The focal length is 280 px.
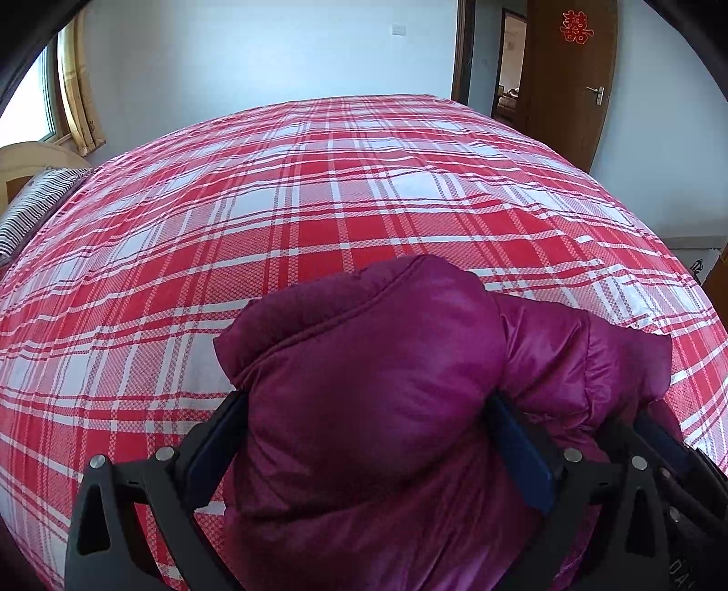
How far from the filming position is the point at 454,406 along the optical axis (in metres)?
0.092

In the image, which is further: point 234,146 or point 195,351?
point 234,146

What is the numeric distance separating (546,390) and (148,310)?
0.255 m

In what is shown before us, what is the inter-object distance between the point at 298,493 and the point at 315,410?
3.3 centimetres

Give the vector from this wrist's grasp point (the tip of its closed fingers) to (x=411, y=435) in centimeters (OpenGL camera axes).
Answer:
(1.5, -0.7, 4.5)

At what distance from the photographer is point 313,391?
88 millimetres

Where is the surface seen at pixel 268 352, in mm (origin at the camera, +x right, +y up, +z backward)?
(-37, -15, -100)

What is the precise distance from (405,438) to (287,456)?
0.041 m

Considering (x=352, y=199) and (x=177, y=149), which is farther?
(x=177, y=149)

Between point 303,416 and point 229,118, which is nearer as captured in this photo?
point 303,416

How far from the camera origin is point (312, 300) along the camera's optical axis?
0.102 meters

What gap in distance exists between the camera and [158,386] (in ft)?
0.421

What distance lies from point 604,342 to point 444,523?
0.112 meters

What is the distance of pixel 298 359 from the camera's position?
0.307 ft

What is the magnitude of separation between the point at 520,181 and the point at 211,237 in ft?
1.160

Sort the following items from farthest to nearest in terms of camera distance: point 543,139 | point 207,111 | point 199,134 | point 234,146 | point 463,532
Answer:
point 543,139, point 207,111, point 199,134, point 234,146, point 463,532

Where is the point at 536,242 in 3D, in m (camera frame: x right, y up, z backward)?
(0.152, 0.063, -0.212)

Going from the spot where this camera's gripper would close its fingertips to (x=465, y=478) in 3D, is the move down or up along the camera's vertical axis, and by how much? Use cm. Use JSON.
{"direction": "down", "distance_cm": 2.8}

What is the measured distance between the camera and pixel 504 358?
105mm

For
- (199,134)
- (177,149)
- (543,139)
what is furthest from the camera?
(543,139)

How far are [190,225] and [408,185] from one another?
0.743ft

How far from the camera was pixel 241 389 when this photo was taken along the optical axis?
10.1 centimetres

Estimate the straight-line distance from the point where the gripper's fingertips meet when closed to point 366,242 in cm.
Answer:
11.3

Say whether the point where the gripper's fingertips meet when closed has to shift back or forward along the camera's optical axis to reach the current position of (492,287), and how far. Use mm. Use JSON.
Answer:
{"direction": "forward", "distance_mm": 48}

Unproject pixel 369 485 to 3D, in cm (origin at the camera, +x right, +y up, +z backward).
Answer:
(0.1, -6.0, -8.3)

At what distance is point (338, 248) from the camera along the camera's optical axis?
20.0 cm

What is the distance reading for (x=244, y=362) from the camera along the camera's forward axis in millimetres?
103
